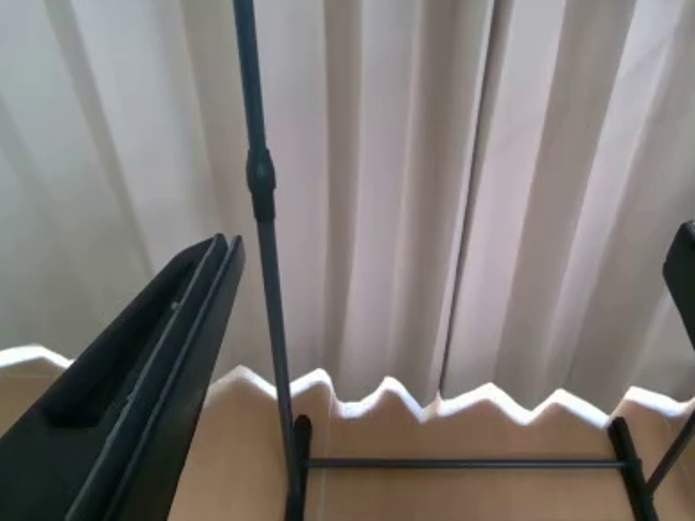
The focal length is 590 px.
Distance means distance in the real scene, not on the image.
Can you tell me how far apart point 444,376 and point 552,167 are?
56.4cm

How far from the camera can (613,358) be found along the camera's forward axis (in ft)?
4.28

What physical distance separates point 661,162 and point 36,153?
3.520ft

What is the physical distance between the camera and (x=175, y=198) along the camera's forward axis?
43.32 inches

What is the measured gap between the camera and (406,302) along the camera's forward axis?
1246 mm

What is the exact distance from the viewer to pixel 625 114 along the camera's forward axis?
91.8 centimetres

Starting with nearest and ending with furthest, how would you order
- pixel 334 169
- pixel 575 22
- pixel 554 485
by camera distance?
1. pixel 575 22
2. pixel 334 169
3. pixel 554 485

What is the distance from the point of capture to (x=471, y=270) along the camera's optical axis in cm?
111.5

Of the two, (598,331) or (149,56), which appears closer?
(149,56)

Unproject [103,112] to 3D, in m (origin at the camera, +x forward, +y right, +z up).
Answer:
(0.969, -0.376, 0.231)

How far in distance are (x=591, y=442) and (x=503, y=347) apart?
1.054 feet

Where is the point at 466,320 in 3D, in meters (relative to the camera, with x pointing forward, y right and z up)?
(1.217, 0.250, -0.126)

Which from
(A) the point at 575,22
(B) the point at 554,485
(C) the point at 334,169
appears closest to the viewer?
(A) the point at 575,22

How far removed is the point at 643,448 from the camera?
1.33 m

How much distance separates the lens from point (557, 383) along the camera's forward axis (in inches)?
55.78

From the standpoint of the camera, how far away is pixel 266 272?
808 mm

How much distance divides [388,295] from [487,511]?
1.683ft

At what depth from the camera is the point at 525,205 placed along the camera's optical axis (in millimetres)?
1049

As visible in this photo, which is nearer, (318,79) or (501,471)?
(318,79)

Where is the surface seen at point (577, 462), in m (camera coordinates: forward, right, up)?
(1.292, 0.527, -0.463)

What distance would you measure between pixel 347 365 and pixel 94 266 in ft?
1.82

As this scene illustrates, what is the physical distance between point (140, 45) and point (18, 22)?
166 mm

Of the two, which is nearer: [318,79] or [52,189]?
[318,79]
